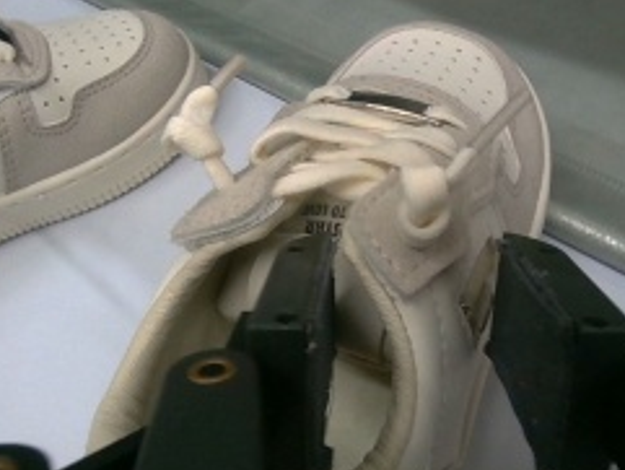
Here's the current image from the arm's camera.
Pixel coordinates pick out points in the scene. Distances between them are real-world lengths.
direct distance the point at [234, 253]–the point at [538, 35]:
175 mm
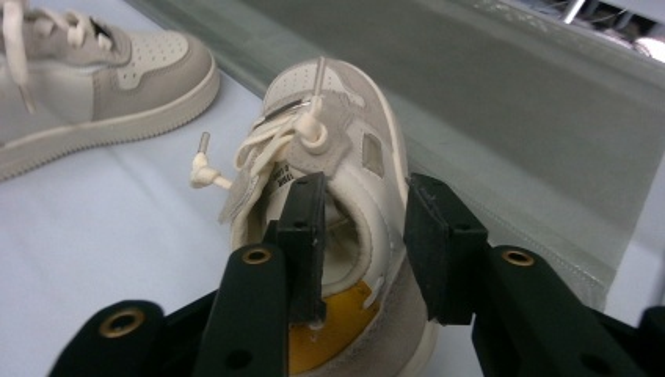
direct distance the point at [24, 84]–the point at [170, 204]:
82 mm
